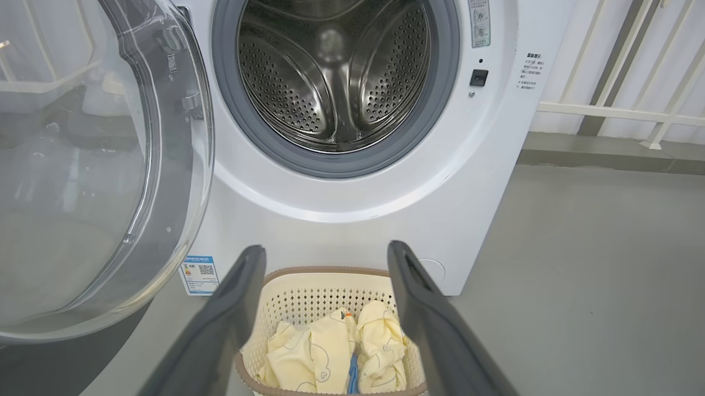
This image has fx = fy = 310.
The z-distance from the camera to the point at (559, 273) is 779 mm.
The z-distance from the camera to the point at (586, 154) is 1364 mm.
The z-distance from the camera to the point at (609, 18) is 1217 mm.
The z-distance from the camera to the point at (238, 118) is 431 mm.
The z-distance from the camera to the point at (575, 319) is 658 mm.
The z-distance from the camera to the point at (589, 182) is 1234 mm.
